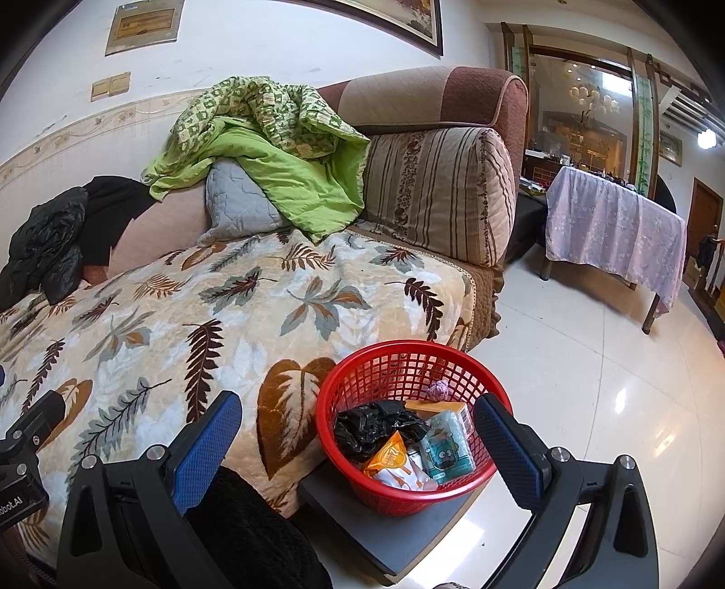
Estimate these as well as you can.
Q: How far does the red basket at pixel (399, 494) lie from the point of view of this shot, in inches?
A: Around 7.4 inches
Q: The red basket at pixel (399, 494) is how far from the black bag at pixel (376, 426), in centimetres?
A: Around 9.6 centimetres
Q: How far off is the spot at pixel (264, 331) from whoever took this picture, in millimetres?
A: Around 378 millimetres
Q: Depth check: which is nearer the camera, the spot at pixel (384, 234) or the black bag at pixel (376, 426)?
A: The black bag at pixel (376, 426)
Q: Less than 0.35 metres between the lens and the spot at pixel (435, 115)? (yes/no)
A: No
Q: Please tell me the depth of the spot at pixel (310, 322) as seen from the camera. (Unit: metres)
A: Around 0.399 metres
